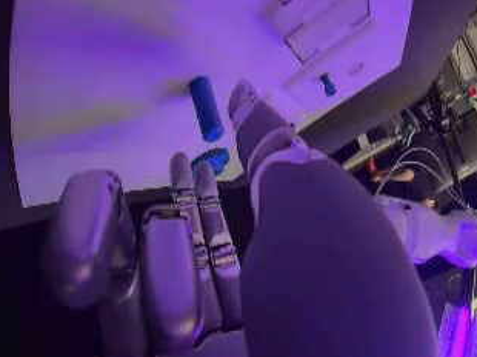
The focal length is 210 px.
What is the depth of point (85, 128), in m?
0.122
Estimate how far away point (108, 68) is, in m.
0.096
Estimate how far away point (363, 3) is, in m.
0.110
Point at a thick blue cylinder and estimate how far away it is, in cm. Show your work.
Location: (200, 88)
Edge pixels: (197, 77), (215, 141)
Size in the image = sqrt((215 - 197)^2 + (141 - 77)^2) = 66 px
Physical size ≈ 4.4 cm
Depth = focal length * physical size / size in the image = 210 * 4.4 / 66 = 14.0 cm
